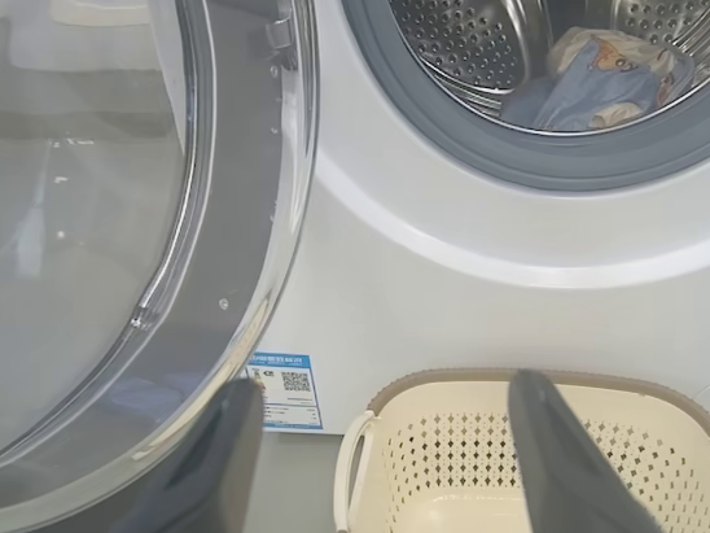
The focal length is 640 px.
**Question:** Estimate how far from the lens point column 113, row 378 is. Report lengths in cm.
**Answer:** 30.6 cm

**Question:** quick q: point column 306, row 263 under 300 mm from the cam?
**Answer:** no

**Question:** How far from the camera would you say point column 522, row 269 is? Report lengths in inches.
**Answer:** 20.1 in

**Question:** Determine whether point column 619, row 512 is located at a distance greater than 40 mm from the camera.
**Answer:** yes

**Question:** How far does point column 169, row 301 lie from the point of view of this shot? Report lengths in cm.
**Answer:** 33.6 cm

